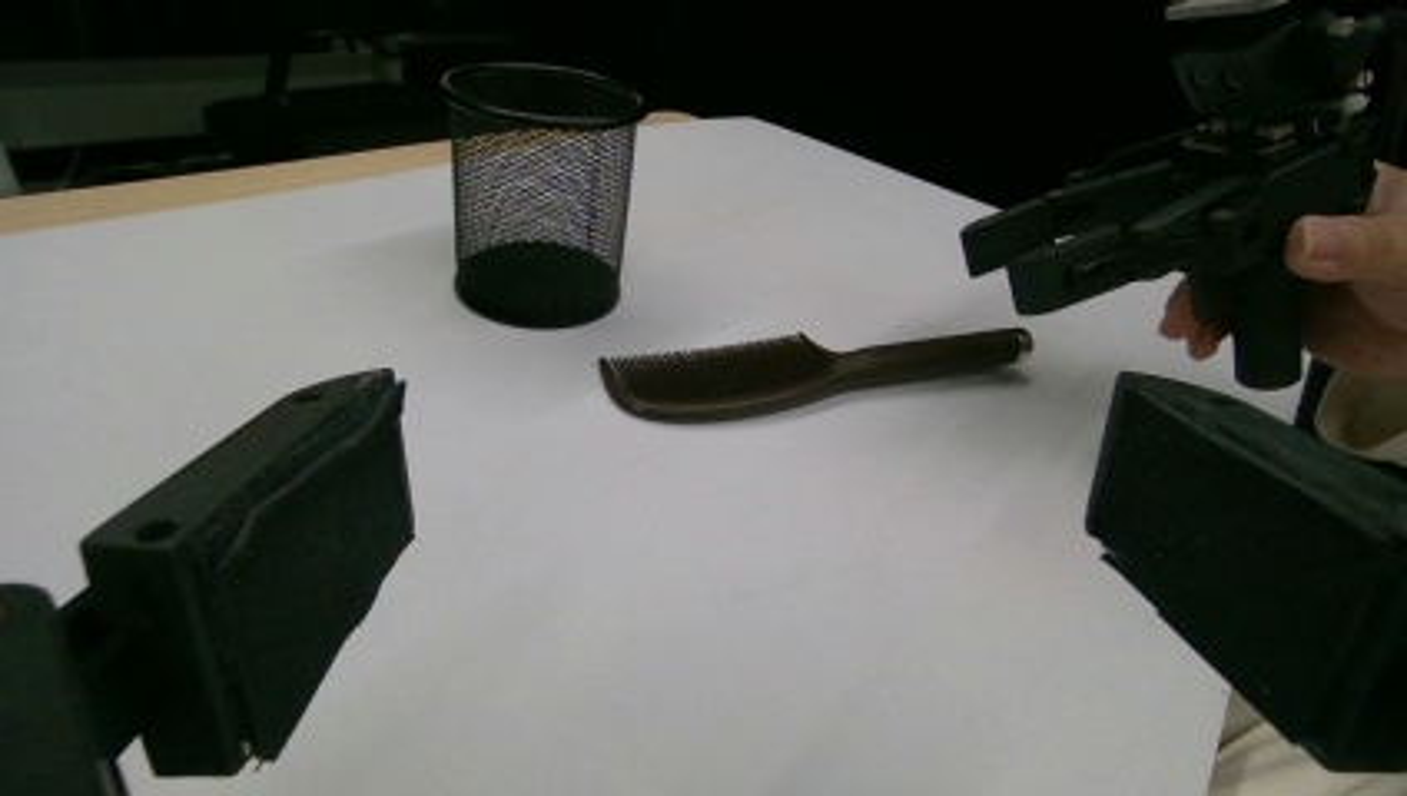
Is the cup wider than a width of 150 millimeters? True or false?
False
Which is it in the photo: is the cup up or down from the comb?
up
